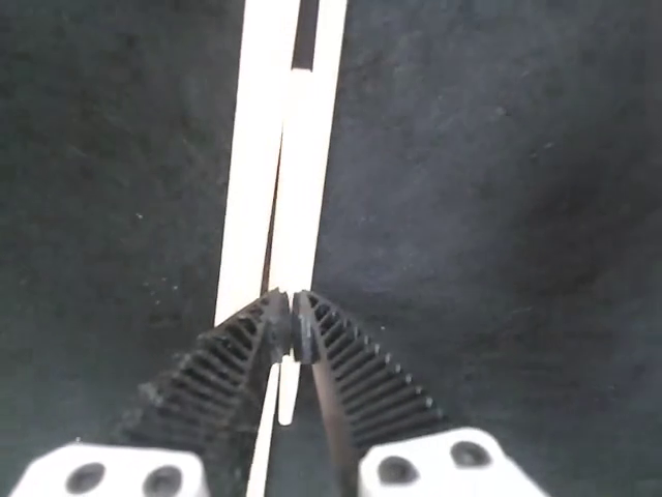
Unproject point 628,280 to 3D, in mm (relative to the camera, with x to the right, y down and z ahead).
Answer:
(88, 11, 136)

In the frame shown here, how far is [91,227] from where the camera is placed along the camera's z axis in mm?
127

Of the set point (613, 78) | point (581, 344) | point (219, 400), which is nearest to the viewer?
point (219, 400)

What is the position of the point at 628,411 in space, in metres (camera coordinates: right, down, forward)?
(0.100, 0.056, 0.154)

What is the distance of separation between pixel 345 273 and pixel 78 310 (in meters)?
0.078

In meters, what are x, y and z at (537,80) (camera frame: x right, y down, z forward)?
(0.052, -0.039, 0.115)

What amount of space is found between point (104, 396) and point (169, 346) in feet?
0.093

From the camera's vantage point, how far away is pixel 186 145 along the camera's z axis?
0.392 feet

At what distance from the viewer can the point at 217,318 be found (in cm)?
13.8

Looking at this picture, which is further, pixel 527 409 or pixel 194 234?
pixel 527 409

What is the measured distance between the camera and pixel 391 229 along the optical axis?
12.9cm

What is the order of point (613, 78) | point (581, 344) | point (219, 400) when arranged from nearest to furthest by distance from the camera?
point (219, 400) < point (613, 78) < point (581, 344)

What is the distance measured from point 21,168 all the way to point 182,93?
47mm

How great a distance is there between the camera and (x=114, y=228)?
0.418 ft

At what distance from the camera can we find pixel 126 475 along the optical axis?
0.071 meters

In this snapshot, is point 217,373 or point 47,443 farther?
point 47,443

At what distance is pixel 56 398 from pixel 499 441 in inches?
5.64

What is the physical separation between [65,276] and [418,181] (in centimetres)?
10.1

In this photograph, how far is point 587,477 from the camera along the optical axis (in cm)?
16.5

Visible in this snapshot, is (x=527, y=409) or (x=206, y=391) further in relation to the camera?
(x=527, y=409)

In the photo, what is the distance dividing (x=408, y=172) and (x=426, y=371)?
2.50 inches

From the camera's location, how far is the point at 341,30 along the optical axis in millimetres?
110

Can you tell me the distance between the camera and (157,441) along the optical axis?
81 mm
